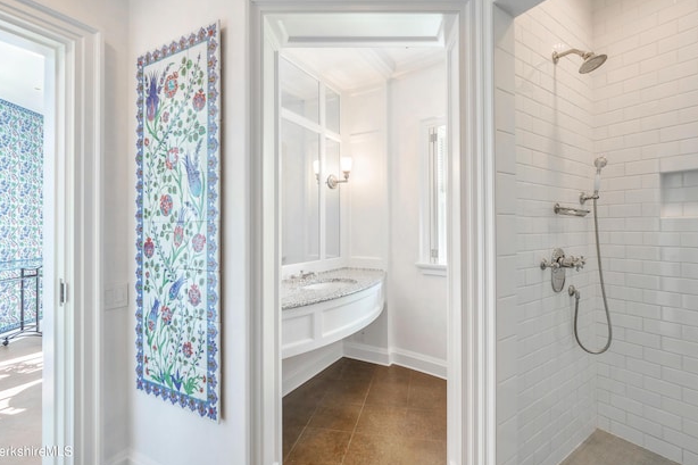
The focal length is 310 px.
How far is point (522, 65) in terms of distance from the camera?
4.77ft

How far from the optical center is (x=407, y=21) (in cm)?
126

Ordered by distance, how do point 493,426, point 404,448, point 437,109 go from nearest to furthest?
point 493,426
point 404,448
point 437,109

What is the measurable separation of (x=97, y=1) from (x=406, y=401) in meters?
3.05

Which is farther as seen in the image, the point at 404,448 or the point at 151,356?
the point at 404,448

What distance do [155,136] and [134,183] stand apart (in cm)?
27

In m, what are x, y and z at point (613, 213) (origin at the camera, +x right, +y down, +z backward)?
(1.64, -0.12, -1.89)

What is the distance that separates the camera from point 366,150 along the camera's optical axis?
3148 millimetres

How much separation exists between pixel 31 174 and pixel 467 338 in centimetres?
565

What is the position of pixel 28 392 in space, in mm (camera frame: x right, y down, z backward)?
(-2620, 1311, -2533)

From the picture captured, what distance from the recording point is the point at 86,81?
1.43m

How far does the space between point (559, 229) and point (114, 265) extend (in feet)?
7.61

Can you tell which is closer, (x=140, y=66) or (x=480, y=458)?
(x=480, y=458)

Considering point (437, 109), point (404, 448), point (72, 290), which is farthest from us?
point (437, 109)

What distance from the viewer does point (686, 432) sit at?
166cm

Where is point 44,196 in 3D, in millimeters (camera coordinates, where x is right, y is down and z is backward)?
(-1428, -172, -1447)

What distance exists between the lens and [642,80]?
1.77 metres

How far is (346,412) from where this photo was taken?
7.29ft

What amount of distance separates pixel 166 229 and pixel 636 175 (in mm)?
2605

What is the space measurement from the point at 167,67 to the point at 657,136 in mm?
2628

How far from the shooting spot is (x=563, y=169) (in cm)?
168

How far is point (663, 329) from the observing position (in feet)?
5.67
